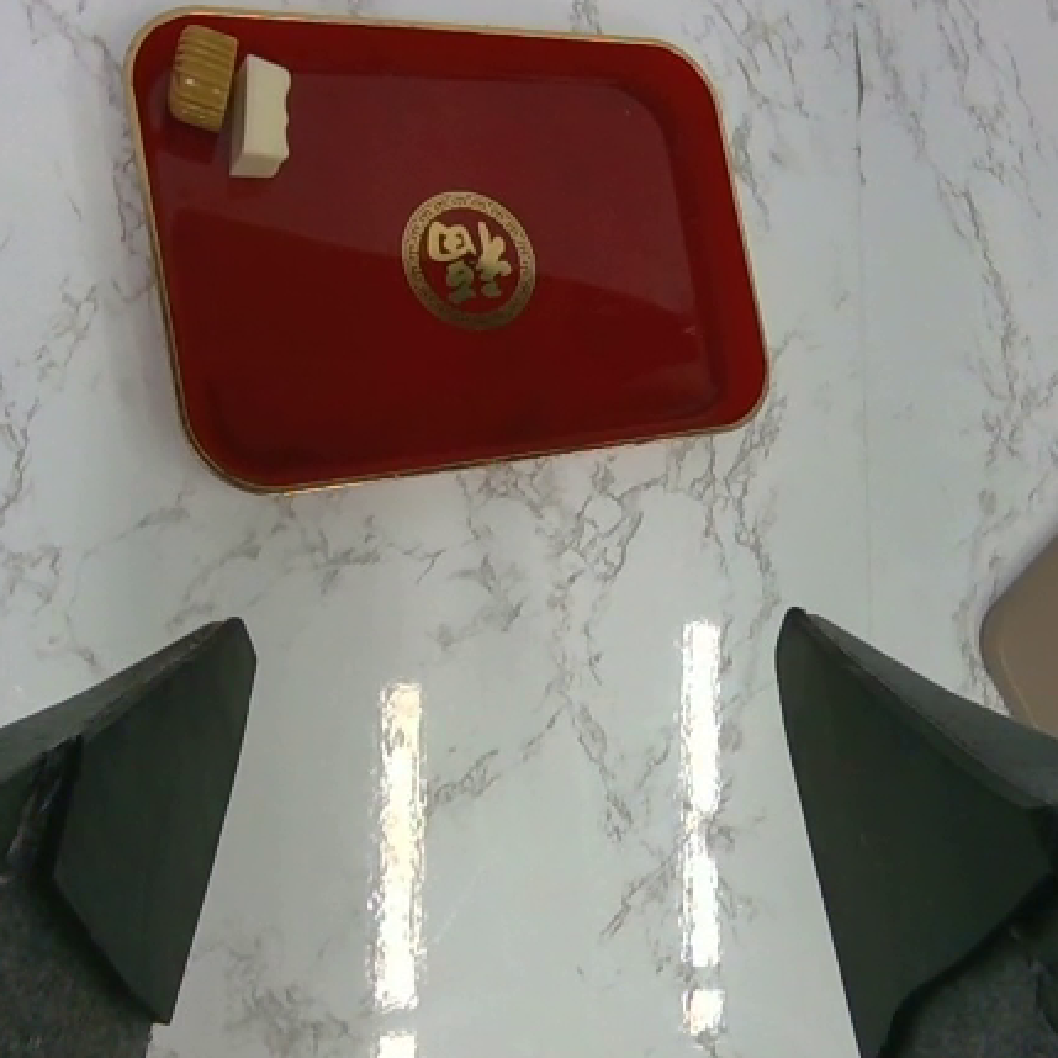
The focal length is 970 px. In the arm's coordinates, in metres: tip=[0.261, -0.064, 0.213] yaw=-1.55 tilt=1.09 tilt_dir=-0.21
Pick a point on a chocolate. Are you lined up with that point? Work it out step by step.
Chocolate: at (260, 117)
Spot straight below the gripper: (279, 661)
Error right in the picture ≈ -0.019 m
Error up in the picture ≈ 0.181 m
Picture right, in the arm's axes = (cos(yaw), sin(yaw)) = (cos(-1.55), sin(-1.55)) = (0.021, -1.000)
Picture up, in the arm's axes = (-sin(yaw), cos(yaw)) = (1.000, 0.021)
Move = error right · picture right + error up · picture up = -0.019 · (0.021, -1.000) + 0.181 · (1.000, 0.021) = (0.181, 0.023) m
Goal = tip + move = (0.261, -0.064) + (0.181, 0.023) = (0.442, -0.041) m
Length of the move = √(0.181² + 0.023²) = 0.182 m
Lined up (within 0.02 m)? 0.182 ≥ 0.02, so no
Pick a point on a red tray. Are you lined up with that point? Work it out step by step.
Red tray: at (654, 297)
Spot straight below the gripper: (279, 661)
Error right in the picture ≈ 0.150 m
Error up in the picture ≈ 0.154 m
Picture right, in the arm's axes = (cos(yaw), sin(yaw)) = (cos(-1.55), sin(-1.55)) = (0.021, -1.000)
Picture up, in the arm's axes = (-sin(yaw), cos(yaw)) = (1.000, 0.021)
Move = error right · picture right + error up · picture up = 0.150 · (0.021, -1.000) + 0.154 · (1.000, 0.021) = (0.157, -0.147) m
Goal = tip + move = (0.261, -0.064) + (0.157, -0.147) = (0.418, -0.211) m
Length of the move = √(0.157² + (-0.147)²) = 0.215 m
Lined up (within 0.02 m)? 0.215 ≥ 0.02, so no
